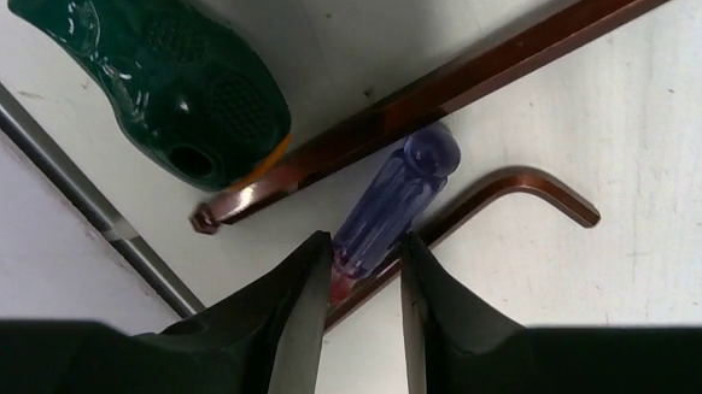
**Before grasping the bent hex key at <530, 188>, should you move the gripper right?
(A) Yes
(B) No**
A

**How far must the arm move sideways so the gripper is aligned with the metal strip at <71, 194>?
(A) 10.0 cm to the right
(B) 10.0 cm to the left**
B

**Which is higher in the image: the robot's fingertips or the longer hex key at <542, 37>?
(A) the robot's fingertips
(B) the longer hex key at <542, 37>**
B

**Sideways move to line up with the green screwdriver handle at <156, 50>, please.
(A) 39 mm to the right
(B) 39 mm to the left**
B

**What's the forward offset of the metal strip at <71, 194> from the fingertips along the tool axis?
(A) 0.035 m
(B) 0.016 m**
B

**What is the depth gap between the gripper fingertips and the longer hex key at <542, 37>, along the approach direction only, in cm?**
1.4 cm

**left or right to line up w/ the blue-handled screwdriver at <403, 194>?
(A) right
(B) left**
A

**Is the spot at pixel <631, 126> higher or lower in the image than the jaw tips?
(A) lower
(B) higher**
B

